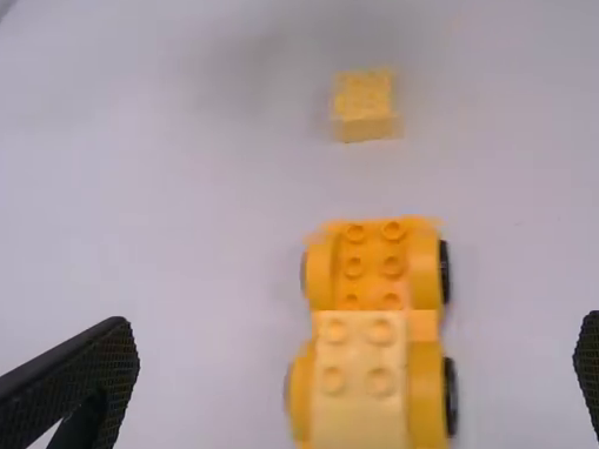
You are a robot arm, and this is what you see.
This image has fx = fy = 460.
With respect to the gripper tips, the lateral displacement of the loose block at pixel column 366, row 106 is 0.6cm to the right.
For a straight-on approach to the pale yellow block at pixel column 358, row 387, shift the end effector 0.1cm to the right and 5.7cm down.
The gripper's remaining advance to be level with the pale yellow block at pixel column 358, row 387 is 3.4cm.
